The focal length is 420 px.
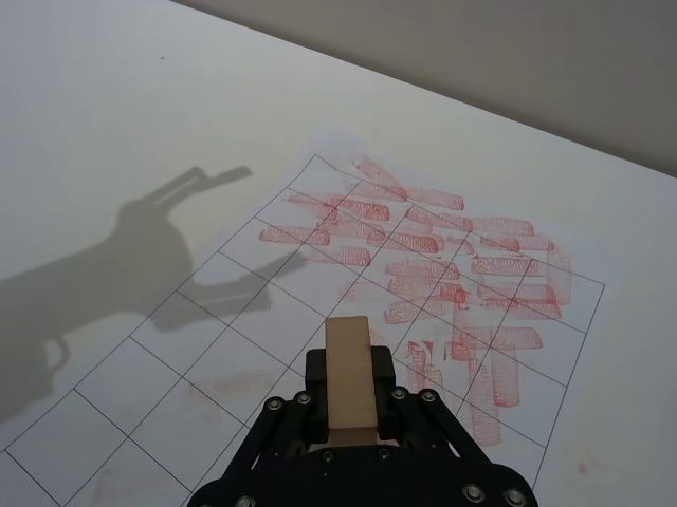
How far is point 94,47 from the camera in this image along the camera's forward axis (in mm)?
396

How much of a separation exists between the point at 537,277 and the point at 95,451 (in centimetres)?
24.2

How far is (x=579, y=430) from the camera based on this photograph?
0.629 feet

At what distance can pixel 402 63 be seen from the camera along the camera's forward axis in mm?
359

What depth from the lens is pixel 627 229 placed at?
0.260 meters

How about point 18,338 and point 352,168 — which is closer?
point 18,338

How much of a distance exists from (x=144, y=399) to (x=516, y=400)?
7.04 inches

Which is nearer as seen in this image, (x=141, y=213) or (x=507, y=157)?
(x=141, y=213)

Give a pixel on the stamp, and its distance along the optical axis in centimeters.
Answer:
(349, 378), 15.3 centimeters

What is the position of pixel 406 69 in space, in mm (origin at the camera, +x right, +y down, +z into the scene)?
(60, -161, 360)

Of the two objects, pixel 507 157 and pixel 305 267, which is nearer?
pixel 305 267

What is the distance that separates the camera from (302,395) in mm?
148

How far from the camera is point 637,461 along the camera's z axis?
18.4 centimetres

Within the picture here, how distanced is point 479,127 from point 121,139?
0.276 metres

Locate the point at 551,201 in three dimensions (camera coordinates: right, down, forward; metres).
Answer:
(0.142, -0.035, 0.275)

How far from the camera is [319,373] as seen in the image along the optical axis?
0.156 meters

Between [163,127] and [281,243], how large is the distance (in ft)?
0.503

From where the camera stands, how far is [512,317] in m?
0.225
